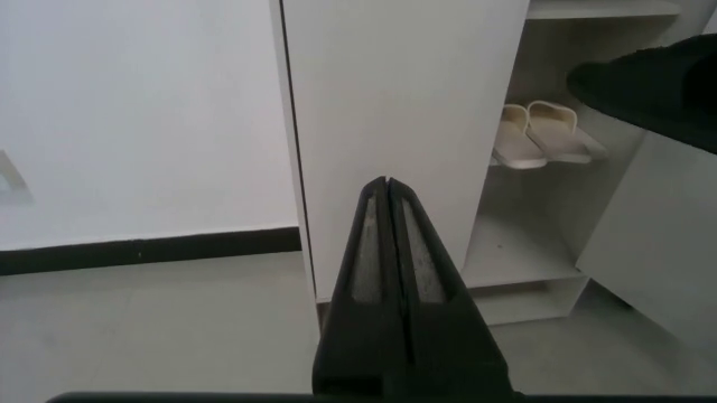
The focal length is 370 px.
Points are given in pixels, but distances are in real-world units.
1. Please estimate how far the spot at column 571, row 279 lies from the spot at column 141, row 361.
Around 81.0 cm, point to point.
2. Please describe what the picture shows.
A dark gripper is in front of a white cabinet whose open section holds a pair of pale slippers on a shelf, with a white wall and a grey floor around it.
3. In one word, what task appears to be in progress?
Tidying
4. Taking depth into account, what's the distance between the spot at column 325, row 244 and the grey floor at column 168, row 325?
Just about 44.5 cm.
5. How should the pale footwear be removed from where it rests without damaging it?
Grip it gently by a strap or edge and draw it straight out, clear of the surrounding panels.
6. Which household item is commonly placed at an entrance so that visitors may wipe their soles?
A doormat
